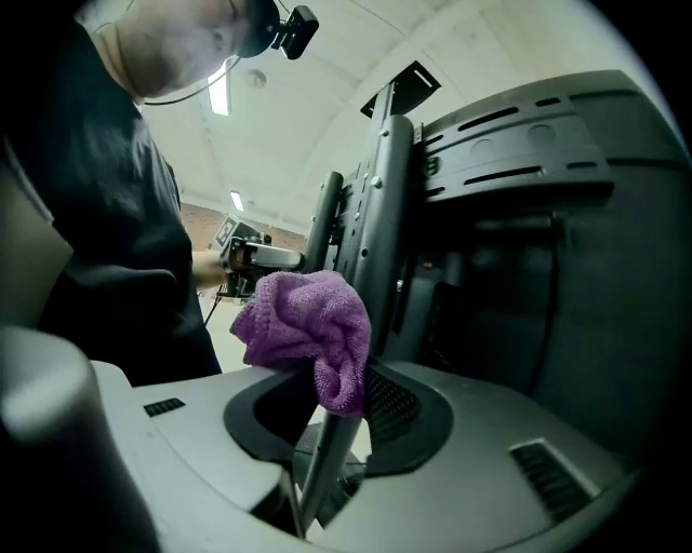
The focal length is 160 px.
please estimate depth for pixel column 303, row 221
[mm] 5261 millimetres, roughly.
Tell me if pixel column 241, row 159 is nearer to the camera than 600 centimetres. Yep
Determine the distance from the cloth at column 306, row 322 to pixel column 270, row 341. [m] Somewhere around 0.024 metres.
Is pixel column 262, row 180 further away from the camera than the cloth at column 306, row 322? Yep
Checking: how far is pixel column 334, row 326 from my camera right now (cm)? I'd estimate 9.5 centimetres.
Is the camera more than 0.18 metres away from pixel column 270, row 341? Nope
